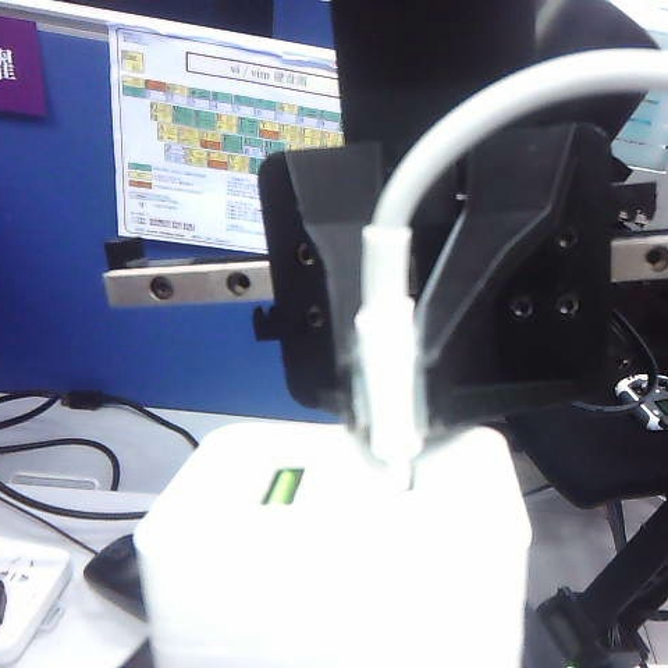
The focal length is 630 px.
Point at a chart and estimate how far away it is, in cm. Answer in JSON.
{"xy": [212, 132], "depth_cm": 61.9}
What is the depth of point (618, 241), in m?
0.148
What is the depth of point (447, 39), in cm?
13.6
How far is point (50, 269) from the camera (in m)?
0.688
